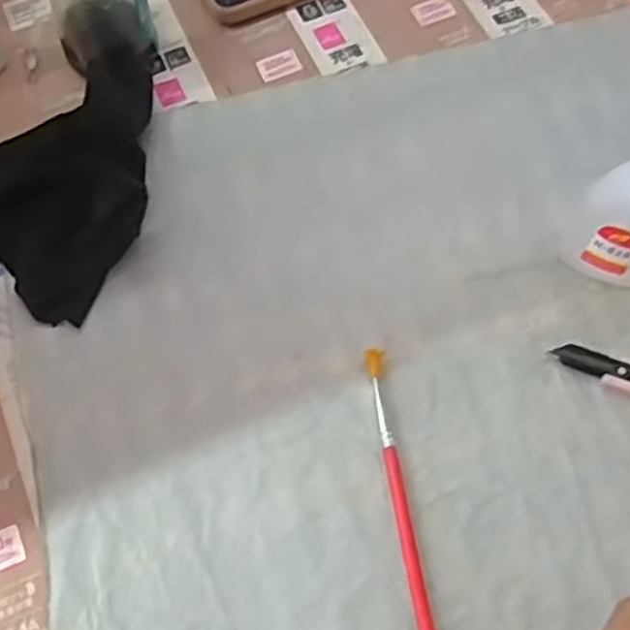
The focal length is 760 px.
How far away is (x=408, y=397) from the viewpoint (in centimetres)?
34.4

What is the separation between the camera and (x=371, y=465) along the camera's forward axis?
1.089 feet

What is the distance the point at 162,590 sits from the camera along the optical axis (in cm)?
30.9

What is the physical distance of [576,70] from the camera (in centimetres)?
42.3

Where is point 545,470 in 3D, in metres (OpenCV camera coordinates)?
(0.097, 0.066, 0.336)

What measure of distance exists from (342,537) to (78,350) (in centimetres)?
14.6

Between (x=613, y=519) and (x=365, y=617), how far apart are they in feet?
0.363

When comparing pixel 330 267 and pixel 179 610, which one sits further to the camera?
pixel 330 267

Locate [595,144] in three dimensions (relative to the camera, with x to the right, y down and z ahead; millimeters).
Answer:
(144, -88, 405)

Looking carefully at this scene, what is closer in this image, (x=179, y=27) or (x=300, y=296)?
(x=300, y=296)

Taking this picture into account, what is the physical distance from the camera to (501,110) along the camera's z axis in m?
0.409

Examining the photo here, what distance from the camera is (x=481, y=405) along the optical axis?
0.347 m

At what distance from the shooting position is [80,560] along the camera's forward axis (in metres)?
0.311

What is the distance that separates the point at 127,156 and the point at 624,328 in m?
0.245

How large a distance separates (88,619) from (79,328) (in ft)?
0.421

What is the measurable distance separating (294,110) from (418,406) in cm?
17.1

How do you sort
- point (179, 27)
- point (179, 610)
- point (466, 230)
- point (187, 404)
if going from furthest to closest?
point (179, 27) → point (466, 230) → point (187, 404) → point (179, 610)

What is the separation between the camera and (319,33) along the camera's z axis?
43.2 cm

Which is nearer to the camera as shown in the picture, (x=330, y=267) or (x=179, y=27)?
(x=330, y=267)

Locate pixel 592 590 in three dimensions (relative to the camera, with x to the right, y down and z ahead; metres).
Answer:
(0.109, 0.109, 0.315)

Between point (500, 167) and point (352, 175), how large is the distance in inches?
2.98

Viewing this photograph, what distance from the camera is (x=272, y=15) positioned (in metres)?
0.437

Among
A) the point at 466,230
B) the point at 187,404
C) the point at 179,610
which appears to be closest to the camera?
the point at 179,610
